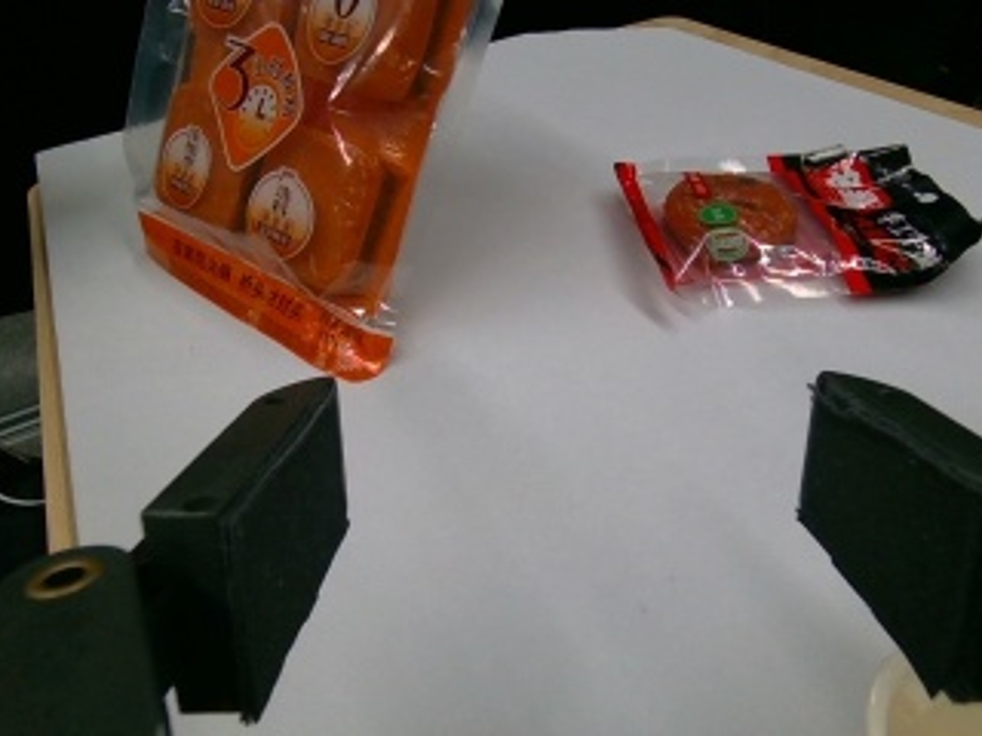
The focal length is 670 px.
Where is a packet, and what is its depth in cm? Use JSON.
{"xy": [823, 222], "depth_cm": 30.7}
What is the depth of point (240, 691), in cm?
6.7
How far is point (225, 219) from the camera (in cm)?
29.7
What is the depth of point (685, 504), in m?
0.214
